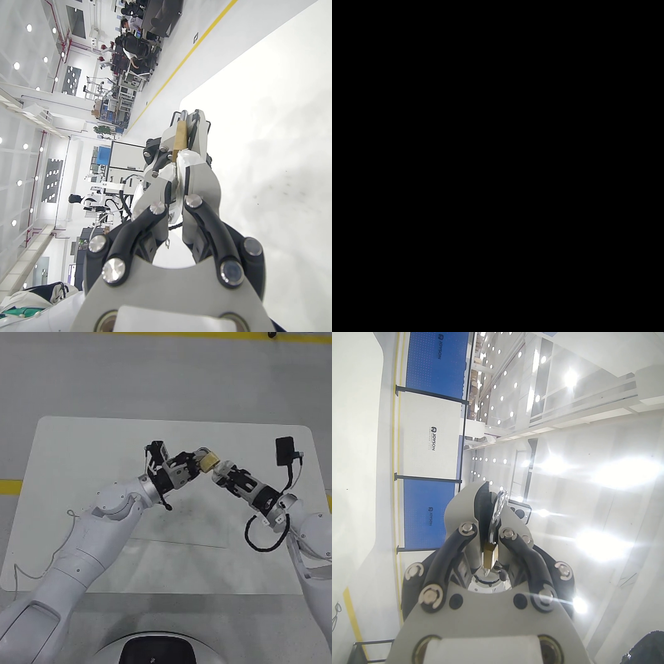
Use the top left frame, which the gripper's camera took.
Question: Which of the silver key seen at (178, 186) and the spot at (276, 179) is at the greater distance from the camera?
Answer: The spot at (276, 179)

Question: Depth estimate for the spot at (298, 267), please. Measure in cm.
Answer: 24.7 cm

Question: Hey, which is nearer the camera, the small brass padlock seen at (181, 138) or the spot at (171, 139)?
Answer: The small brass padlock seen at (181, 138)

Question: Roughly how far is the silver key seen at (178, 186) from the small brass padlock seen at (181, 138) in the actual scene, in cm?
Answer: 4.6 cm

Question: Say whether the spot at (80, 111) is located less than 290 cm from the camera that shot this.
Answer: No

